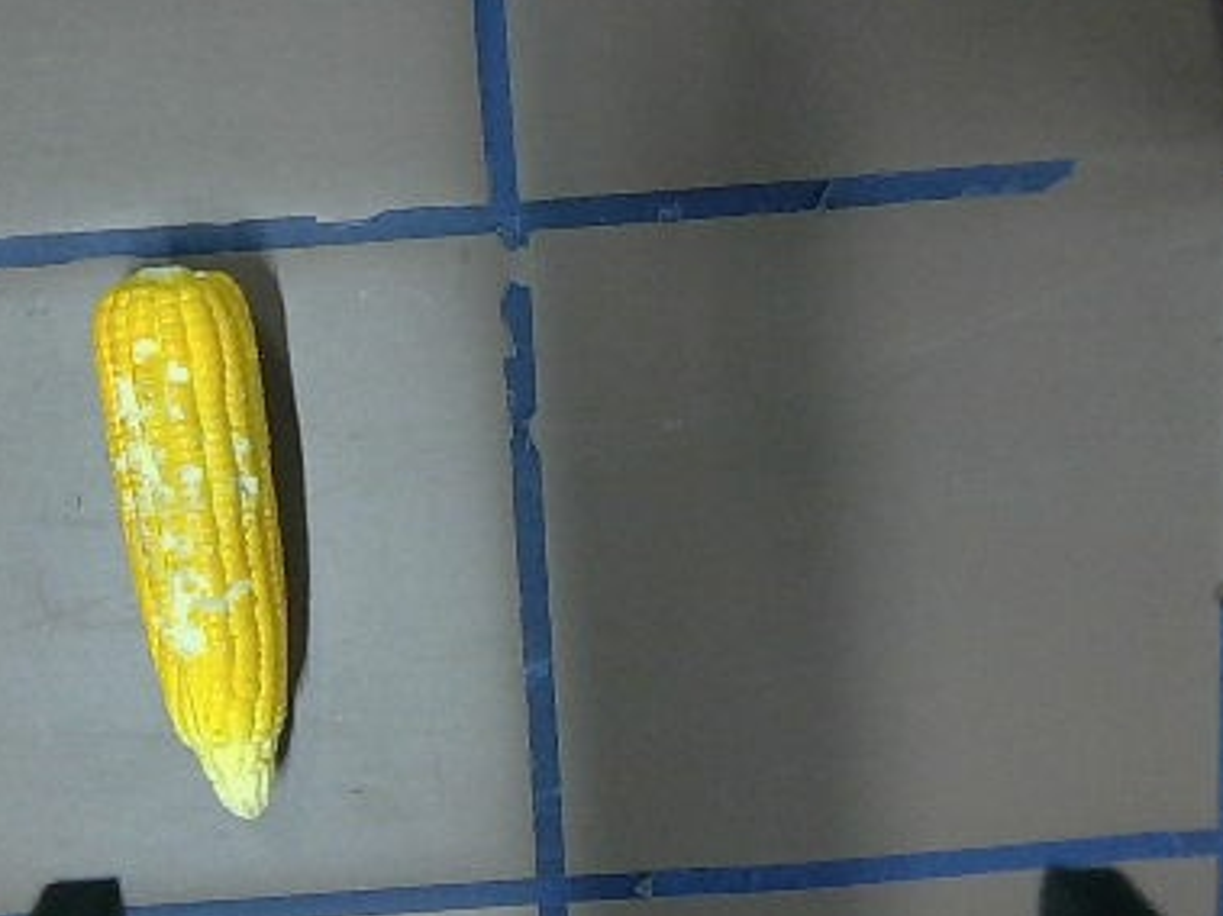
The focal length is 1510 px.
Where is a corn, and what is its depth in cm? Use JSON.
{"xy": [175, 349], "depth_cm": 44.4}
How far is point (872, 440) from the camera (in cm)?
49.6
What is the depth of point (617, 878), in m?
0.523
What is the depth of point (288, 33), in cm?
46.9
